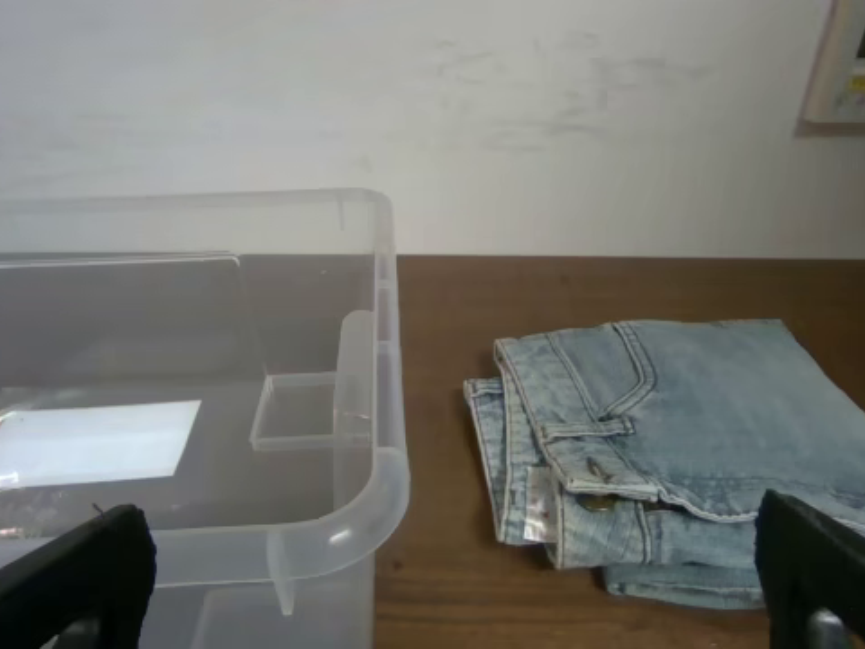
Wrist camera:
1. Which way should the garment at x=680, y=415 slide to reach the nearer side edge of the photo, right or left?
right
2. Assuming x increases rightward, does the garment at x=680, y=415 have a larger x-coordinate than the image's centre pixel?
yes
